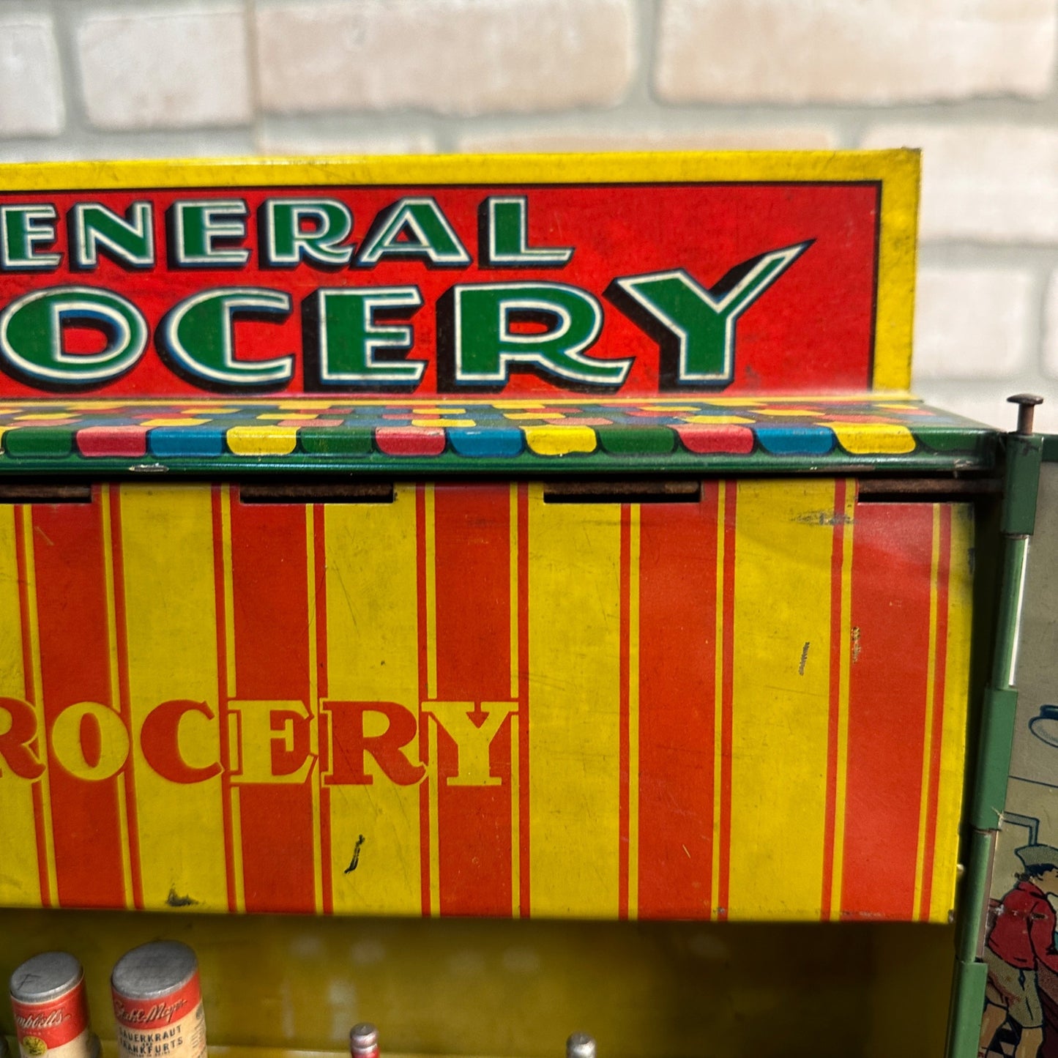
Estimate how far the metal slot at (318, 492) lies from the silver can lid at (154, 969) in the physical scene.
[A] 315mm
[B] 168mm
=> B
Tell me how far into the scene the silver can lid at (154, 969) sits, measured from the camera.
[A] 434mm
[B] 98mm
[C] 47mm
[D] 206mm
=> A
What's the range from the camera to point (390, 270)?
[A] 110mm
[B] 225mm
[C] 462mm
=> C
Work out which of point (809, 206) and the metal slot at (318, 492) is closer to the camera.
[A] point (809, 206)
[B] the metal slot at (318, 492)
=> B
